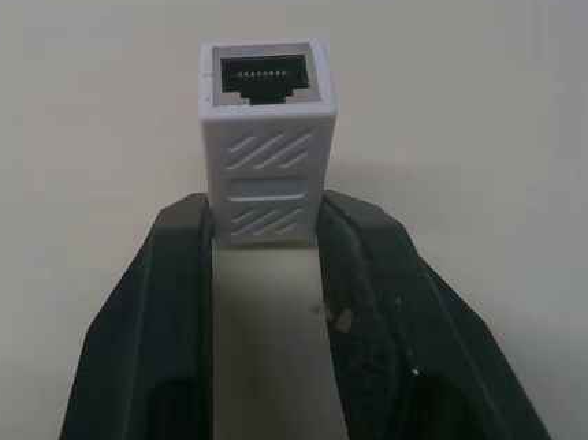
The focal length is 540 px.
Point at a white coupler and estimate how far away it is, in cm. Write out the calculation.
Pixel: (263, 140)
Opposite edges: (204, 146), (331, 140)
Size in the image = √((331 − 204)² + (146 − 140)²) = 127 px
Actual size ≈ 2.0 cm
Distance from the camera = focal length × actual size ÷ size in the image = 540 × 2.0 ÷ 127 = 8.5 cm
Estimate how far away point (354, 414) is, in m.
0.072
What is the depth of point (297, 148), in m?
0.085
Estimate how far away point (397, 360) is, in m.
0.060
